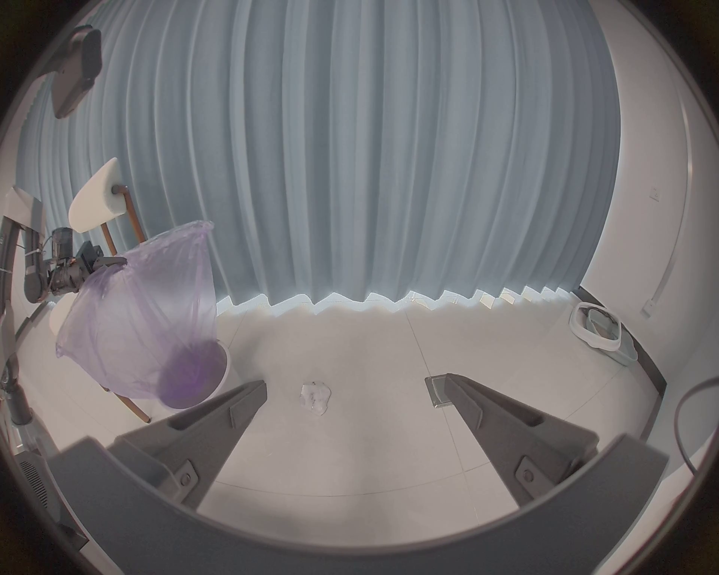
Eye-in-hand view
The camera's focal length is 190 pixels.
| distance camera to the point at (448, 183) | 0.665 meters |
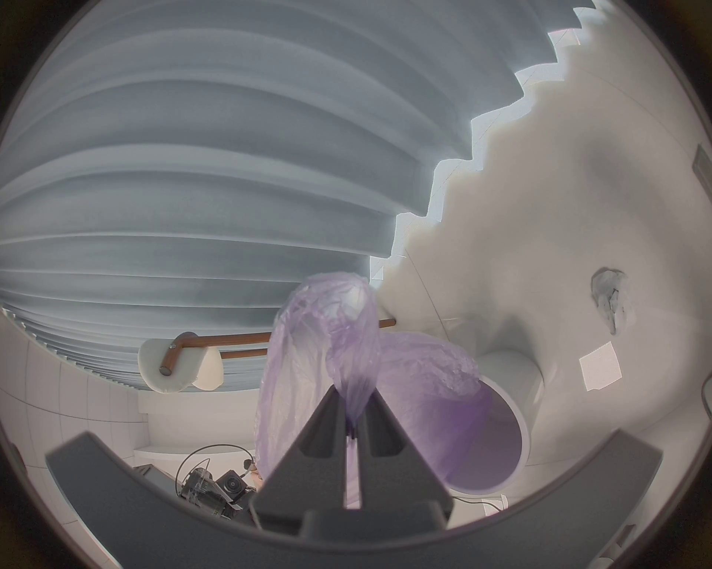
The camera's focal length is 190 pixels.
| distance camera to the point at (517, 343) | 0.340 meters |
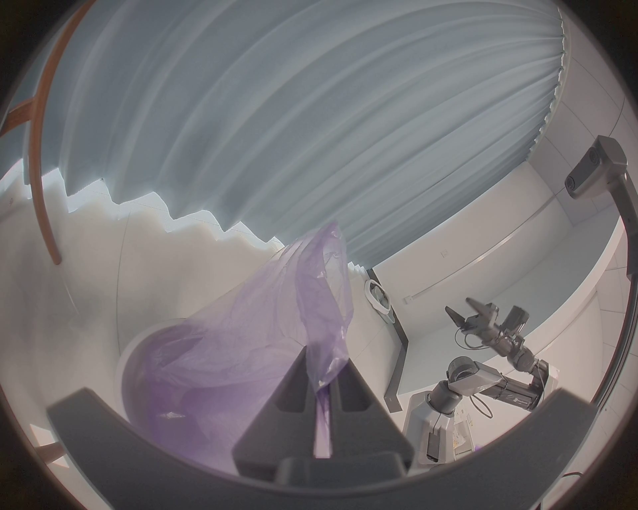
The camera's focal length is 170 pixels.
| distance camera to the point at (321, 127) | 0.453 meters |
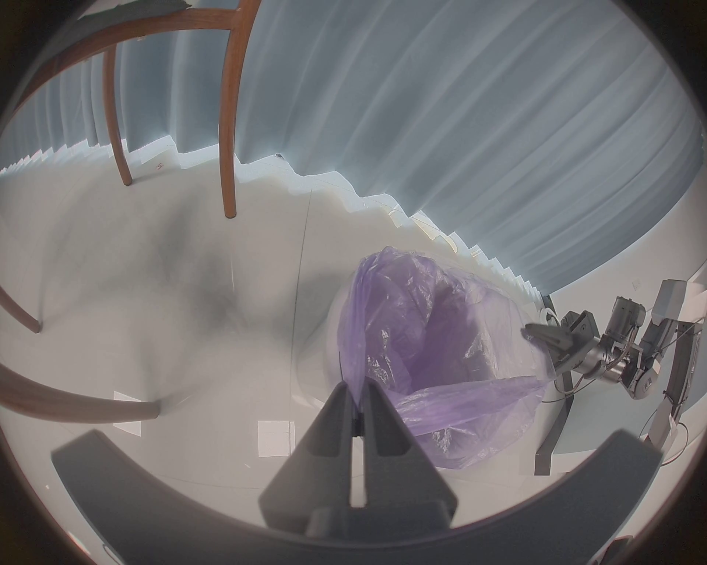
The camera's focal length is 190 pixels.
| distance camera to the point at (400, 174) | 0.609 meters |
